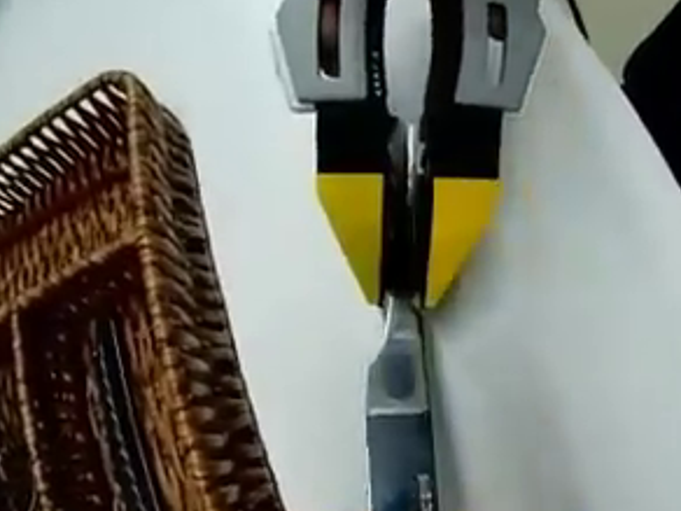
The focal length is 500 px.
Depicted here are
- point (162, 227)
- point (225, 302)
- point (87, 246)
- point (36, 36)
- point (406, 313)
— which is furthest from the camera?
point (36, 36)

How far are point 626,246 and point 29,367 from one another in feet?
0.859

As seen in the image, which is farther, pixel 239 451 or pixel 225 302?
pixel 225 302

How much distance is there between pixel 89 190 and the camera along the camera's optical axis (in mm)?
250

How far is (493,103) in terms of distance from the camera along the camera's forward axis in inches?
5.50

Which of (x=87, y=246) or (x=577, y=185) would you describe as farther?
(x=87, y=246)

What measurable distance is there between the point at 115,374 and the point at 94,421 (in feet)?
0.084

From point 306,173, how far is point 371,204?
0.083 metres

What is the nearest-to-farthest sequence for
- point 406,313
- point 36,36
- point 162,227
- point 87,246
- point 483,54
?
1. point 483,54
2. point 406,313
3. point 162,227
4. point 87,246
5. point 36,36

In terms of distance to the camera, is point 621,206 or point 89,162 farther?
point 89,162

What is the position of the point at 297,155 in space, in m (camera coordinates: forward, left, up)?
(0.229, 0.021, 0.047)

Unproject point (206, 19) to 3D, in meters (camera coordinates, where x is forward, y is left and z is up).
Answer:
(0.281, 0.087, 0.151)

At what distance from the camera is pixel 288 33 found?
0.135m

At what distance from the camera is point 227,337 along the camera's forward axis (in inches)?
8.01

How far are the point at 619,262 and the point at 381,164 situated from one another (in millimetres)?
111

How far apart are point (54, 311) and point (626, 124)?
0.920ft

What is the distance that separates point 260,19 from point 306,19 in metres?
0.158

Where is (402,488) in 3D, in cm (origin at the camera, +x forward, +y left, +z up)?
(12.6, -1.7, -6.5)

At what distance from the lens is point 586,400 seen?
16.6cm

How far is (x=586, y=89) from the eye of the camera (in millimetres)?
208

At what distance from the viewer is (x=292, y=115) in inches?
9.36

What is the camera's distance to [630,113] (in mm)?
199

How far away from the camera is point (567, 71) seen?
0.213m
